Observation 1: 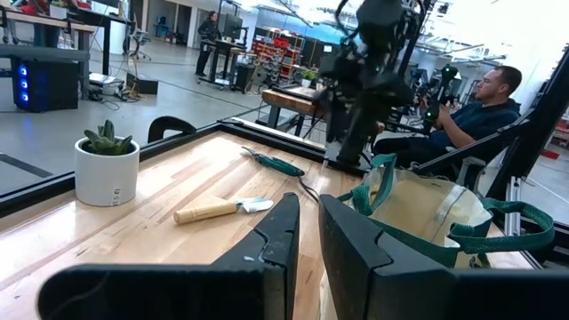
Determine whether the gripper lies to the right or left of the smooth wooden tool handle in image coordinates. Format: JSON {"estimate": "right"}
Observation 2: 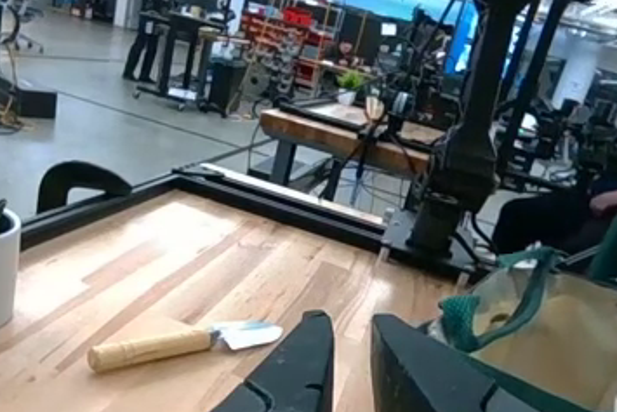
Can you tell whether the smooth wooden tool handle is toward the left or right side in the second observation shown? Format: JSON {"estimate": "left"}
